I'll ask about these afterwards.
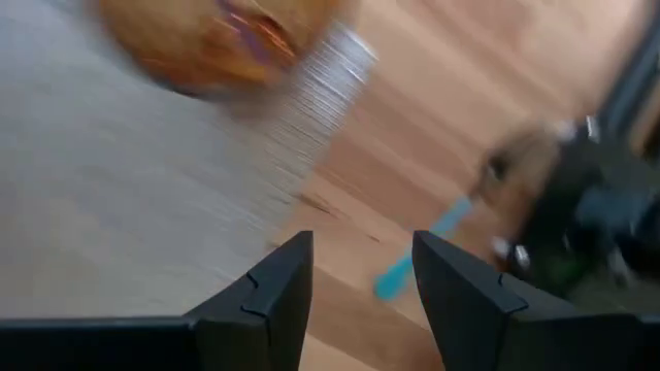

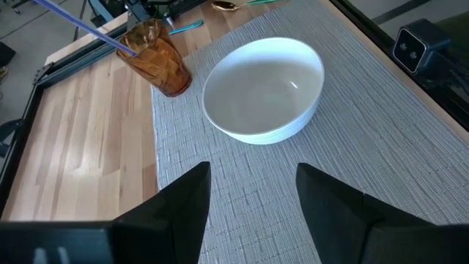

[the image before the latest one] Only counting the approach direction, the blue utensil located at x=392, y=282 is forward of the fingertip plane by 10.6 centimeters.
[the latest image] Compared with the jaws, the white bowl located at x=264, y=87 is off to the right.
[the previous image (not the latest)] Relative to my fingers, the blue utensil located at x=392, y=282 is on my right.
